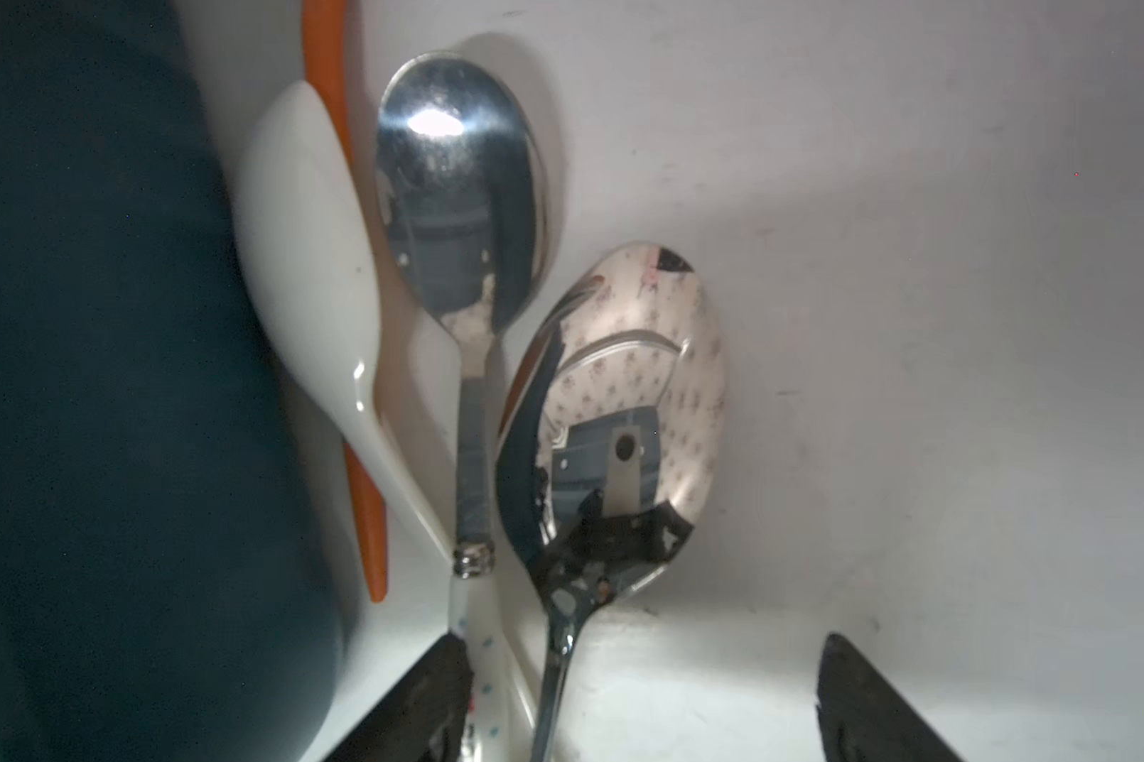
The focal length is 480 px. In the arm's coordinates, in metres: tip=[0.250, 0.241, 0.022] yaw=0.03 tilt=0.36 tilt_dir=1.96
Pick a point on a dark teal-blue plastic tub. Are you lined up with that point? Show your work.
Dark teal-blue plastic tub: pixel (92, 408)
Spot straight below the gripper: (638, 615)
Error right in the image ≈ -0.073 m
Error up in the image ≈ 0.051 m
Image right, in the arm's axes = (cos(yaw), sin(yaw)) = (cos(0.03), sin(0.03)) = (1.000, 0.030)
Image up, in the arm's axes = (-sin(yaw), cos(yaw)) = (-0.030, 1.000)
Move = error right · image right + error up · image up = -0.073 · (1.000, 0.030) + 0.051 · (-0.030, 1.000) = (-0.075, 0.049) m
New position = tip + move = (0.250, 0.241) + (-0.075, 0.049) = (0.175, 0.290) m
Distance to move = √((-0.075)² + 0.049²) = 0.090 m
Lined up (within 0.02 m)? 0.090 ≥ 0.02, so no
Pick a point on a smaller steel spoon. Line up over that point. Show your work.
Smaller steel spoon: pixel (462, 210)
Spot straight below the gripper: (638, 615)
Error right in the image ≈ -0.033 m
Error up in the image ≈ 0.082 m
Image right, in the arm's axes = (cos(yaw), sin(yaw)) = (cos(0.03), sin(0.03)) = (1.000, 0.030)
Image up, in the arm's axes = (-sin(yaw), cos(yaw)) = (-0.030, 1.000)
Move = error right · image right + error up · image up = -0.033 · (1.000, 0.030) + 0.082 · (-0.030, 1.000) = (-0.035, 0.081) m
New position = tip + move = (0.250, 0.241) + (-0.035, 0.081) = (0.215, 0.322) m
Distance to move = √((-0.035)² + 0.081²) = 0.088 m
Lined up already (within 0.02 m)? 0.088 ≥ 0.02, so no
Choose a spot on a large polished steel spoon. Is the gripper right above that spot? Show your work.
Large polished steel spoon: pixel (624, 380)
Spot straight below the gripper: (638, 615)
Error right in the image ≈ -0.001 m
Error up in the image ≈ 0.053 m
Image right, in the arm's axes = (cos(yaw), sin(yaw)) = (cos(0.03), sin(0.03)) = (1.000, 0.030)
Image up, in the arm's axes = (-sin(yaw), cos(yaw)) = (-0.030, 1.000)
Move = error right · image right + error up · image up = -0.001 · (1.000, 0.030) + 0.053 · (-0.030, 1.000) = (-0.003, 0.053) m
New position = tip + move = (0.250, 0.241) + (-0.003, 0.053) = (0.247, 0.294) m
Distance to move = √((-0.003)² + 0.053²) = 0.053 m
Lined up (within 0.02 m)? 0.053 ≥ 0.02, so no
